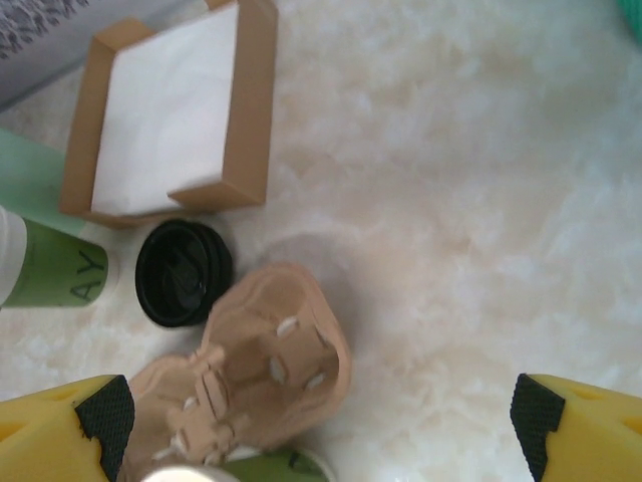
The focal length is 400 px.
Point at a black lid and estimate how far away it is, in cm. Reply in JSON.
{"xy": [184, 271], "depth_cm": 33.7}
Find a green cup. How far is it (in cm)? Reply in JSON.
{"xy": [50, 266], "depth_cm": 33.9}
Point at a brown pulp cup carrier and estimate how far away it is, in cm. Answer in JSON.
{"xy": [266, 367], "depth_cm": 29.9}
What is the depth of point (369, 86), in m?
0.32
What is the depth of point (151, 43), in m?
0.42
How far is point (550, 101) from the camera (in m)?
0.25
